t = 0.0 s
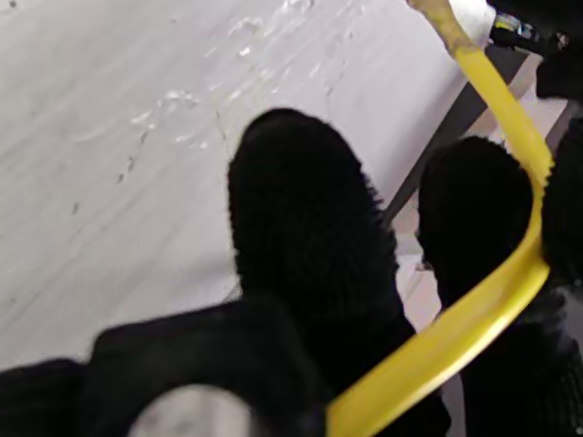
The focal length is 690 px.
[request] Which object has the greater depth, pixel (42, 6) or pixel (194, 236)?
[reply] Pixel (194, 236)
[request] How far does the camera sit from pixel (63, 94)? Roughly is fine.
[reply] 22 centimeters
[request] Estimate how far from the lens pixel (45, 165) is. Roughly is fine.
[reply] 22 centimeters
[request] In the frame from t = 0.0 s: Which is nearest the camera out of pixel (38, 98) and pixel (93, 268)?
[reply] Pixel (38, 98)
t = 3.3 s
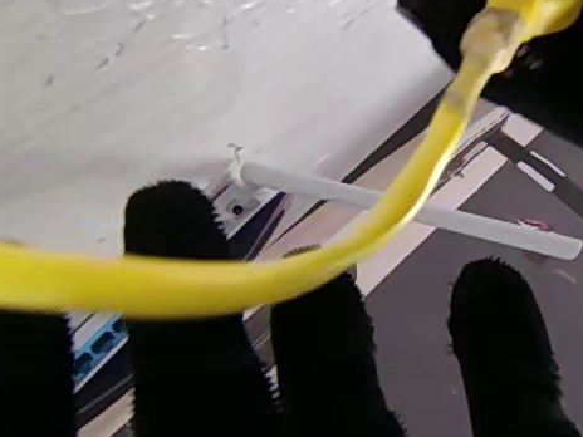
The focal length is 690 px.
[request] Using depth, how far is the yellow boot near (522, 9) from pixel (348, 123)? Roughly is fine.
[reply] 44 centimeters
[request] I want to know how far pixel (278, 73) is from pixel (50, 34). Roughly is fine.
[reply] 17 centimeters
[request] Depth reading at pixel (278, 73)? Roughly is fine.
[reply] 37 centimeters
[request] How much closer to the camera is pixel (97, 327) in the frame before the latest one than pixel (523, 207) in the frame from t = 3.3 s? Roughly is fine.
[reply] 51 centimeters
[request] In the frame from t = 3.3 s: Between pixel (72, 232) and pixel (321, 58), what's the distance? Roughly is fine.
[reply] 17 centimeters
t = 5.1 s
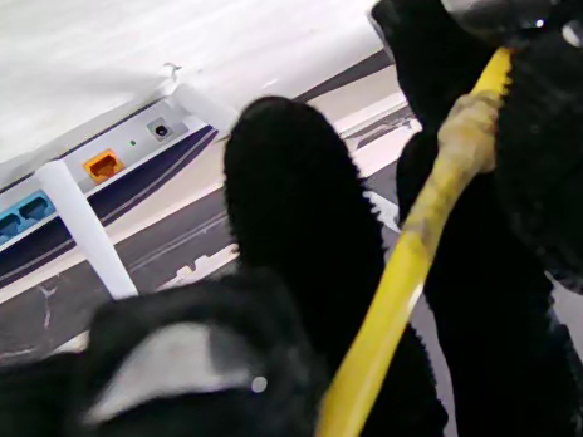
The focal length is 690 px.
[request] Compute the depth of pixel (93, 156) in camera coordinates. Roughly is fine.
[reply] 38 centimeters
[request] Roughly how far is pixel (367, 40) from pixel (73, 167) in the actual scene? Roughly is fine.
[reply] 35 centimeters
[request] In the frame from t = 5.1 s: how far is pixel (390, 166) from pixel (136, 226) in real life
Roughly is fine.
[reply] 28 centimeters
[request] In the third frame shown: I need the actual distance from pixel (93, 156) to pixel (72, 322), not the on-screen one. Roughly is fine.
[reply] 24 centimeters
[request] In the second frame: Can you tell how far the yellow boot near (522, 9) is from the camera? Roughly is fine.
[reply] 12 centimeters
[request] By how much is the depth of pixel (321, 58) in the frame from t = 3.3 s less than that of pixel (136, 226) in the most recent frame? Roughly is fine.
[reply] 22 centimeters
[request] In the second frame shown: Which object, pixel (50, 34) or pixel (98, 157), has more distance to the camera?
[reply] Pixel (98, 157)
